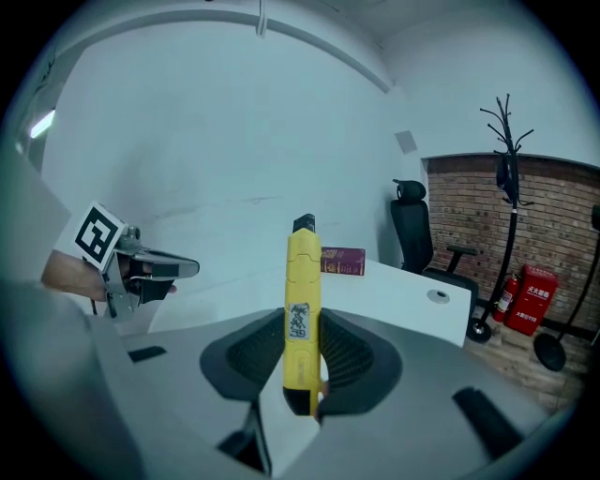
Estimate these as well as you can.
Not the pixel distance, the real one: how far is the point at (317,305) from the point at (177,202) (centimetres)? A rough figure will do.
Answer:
54 cm
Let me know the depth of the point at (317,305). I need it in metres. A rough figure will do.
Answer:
0.10 m
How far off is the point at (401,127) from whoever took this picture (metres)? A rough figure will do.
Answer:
0.96 m
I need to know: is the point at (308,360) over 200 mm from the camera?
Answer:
No
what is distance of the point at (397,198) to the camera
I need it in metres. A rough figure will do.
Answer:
1.11 m
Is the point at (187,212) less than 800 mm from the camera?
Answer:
Yes
